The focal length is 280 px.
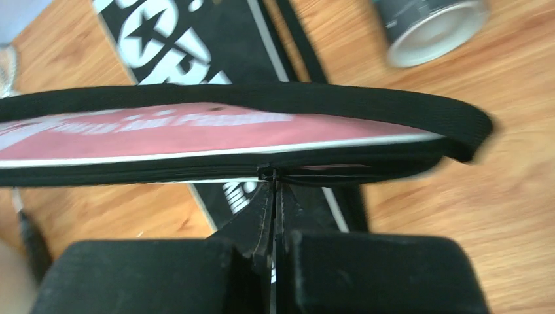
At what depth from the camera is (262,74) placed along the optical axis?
29.0 centimetres

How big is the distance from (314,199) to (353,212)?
0.111ft

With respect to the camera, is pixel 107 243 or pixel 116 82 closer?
pixel 107 243

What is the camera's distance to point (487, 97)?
0.695 feet

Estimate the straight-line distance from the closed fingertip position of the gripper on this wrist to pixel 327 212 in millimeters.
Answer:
104

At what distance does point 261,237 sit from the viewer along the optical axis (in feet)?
0.254

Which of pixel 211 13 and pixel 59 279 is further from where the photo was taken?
pixel 211 13

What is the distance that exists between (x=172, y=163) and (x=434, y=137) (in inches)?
4.83

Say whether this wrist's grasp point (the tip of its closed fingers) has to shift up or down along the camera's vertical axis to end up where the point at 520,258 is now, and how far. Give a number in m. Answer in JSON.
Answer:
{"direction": "down", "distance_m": 0.053}

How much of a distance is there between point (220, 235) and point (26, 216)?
0.547 m

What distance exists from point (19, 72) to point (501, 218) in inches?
31.30

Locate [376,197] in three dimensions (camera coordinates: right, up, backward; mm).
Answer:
(86, -36, -235)

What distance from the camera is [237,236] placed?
0.258 feet

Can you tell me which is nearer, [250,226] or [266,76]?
[250,226]

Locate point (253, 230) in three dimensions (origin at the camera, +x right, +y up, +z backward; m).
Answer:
(-0.006, -0.022, -0.084)

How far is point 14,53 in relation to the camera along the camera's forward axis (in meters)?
0.579

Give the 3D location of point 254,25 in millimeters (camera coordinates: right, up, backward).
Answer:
(-22, 142, -305)

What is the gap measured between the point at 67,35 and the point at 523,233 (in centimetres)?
68.0

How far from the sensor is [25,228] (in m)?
0.438

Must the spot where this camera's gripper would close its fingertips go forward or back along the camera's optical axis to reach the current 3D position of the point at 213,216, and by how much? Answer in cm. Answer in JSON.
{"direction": "forward", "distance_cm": 14.3}

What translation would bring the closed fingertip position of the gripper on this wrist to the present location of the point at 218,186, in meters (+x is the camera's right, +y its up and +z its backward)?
(-0.052, -0.015, -0.144)

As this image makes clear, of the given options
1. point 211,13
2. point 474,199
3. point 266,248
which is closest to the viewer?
point 266,248

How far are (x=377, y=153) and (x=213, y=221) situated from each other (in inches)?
8.29

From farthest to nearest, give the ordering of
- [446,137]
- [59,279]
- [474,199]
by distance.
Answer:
[474,199]
[446,137]
[59,279]

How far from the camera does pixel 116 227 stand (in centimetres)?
37.2

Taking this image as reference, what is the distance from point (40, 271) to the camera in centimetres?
40.5

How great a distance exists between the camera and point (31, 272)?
16.27 inches
